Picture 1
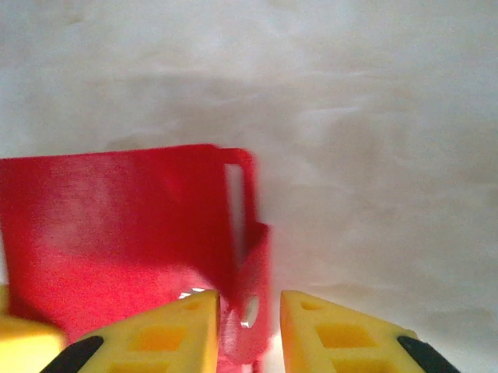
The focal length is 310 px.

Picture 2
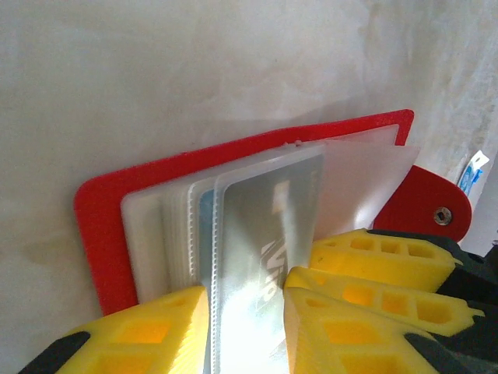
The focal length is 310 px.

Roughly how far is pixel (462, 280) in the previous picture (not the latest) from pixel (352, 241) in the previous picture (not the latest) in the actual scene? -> ~1.4 inches
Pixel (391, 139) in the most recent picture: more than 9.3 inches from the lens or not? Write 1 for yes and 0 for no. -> 0
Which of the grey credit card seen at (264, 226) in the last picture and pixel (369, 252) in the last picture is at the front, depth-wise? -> the grey credit card seen at (264, 226) in the last picture
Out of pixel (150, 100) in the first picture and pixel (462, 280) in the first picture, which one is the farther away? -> pixel (150, 100) in the first picture
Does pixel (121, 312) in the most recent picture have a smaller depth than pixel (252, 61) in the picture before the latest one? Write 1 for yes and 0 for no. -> 1
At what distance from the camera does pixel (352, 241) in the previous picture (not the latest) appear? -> ~4.3 inches
